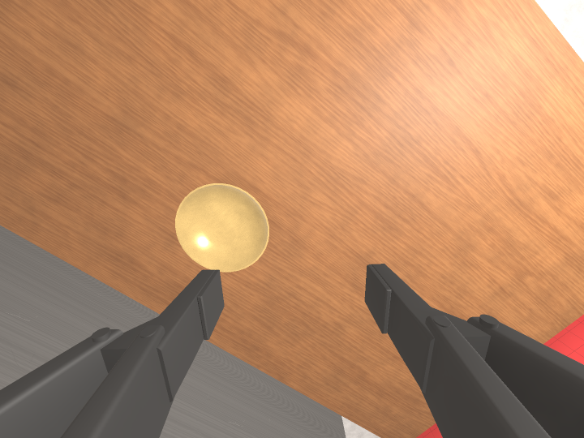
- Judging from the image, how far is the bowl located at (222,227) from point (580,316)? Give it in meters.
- About 0.855 meters, straight-line.
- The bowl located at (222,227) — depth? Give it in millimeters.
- 425 millimeters.
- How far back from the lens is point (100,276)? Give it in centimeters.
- 46.0 centimeters.
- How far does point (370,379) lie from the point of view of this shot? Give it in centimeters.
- It's roughly 54.5 centimeters from the lens.
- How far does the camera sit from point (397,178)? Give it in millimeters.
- Roughly 404 millimeters from the viewpoint.
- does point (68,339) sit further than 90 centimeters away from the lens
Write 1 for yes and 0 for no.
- 0
